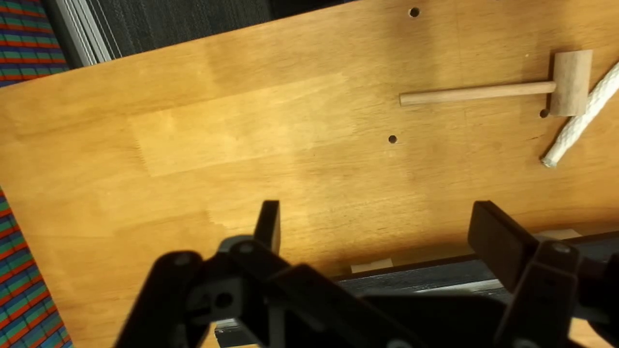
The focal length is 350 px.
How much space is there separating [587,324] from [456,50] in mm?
381

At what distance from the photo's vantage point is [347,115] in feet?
1.32

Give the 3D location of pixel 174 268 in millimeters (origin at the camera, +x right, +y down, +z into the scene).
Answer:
(-39, 27, 102)

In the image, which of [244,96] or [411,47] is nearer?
[411,47]

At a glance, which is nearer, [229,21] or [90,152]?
[90,152]

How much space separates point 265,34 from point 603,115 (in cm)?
37.1

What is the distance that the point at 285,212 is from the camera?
0.45 m

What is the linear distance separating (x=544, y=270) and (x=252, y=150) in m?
0.36

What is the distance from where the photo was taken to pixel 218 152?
0.43 meters

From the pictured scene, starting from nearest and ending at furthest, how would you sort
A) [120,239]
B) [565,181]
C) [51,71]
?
[565,181] → [120,239] → [51,71]

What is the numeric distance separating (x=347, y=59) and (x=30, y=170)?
0.43m

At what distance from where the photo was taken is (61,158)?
456mm

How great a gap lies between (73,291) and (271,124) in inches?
15.32

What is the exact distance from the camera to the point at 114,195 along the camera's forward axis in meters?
0.46

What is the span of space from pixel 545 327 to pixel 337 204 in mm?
363

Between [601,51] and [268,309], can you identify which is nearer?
[268,309]

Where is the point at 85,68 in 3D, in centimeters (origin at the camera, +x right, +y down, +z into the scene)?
(-26.8, -12.7, 42.2)

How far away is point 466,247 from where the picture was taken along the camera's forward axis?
434 millimetres

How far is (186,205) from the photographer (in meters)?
0.46

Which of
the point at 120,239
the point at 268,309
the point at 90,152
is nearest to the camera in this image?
the point at 268,309

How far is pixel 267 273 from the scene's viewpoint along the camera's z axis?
0.327ft

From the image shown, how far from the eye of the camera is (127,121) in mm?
433

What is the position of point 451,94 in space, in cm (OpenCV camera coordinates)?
(14.9, -8.7, 37.7)
